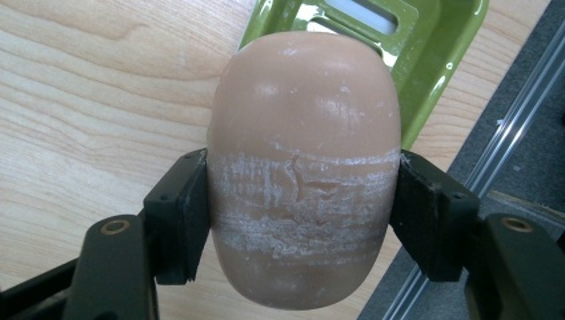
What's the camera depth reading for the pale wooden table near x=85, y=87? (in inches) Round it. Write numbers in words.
six inches

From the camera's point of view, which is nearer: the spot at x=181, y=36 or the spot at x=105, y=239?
the spot at x=105, y=239

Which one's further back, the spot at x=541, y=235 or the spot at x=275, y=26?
the spot at x=275, y=26

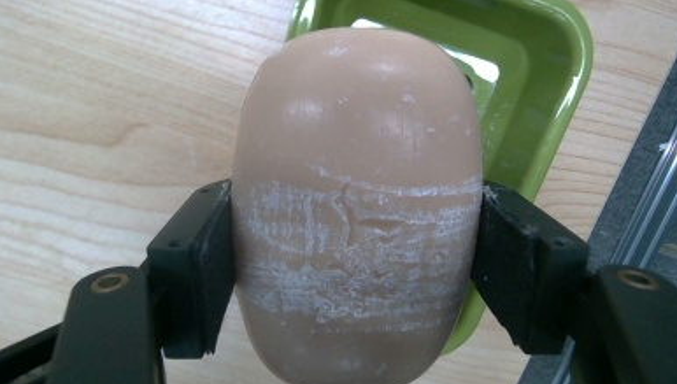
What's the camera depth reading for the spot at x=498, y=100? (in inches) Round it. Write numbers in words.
six inches

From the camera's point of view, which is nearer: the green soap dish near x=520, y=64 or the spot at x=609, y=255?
the green soap dish near x=520, y=64

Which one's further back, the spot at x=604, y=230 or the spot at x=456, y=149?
the spot at x=604, y=230

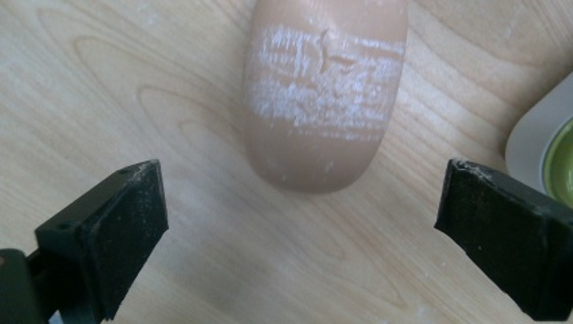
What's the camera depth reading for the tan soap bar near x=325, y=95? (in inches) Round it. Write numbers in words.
four inches

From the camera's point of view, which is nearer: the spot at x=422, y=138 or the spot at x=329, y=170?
the spot at x=329, y=170

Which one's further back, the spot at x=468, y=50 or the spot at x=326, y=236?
the spot at x=326, y=236

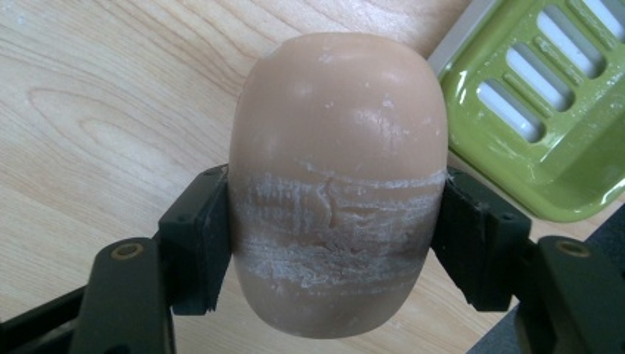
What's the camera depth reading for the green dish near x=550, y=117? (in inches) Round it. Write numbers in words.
six inches

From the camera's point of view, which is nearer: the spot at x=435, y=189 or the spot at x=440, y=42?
the spot at x=435, y=189

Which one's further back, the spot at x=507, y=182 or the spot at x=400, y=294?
the spot at x=507, y=182

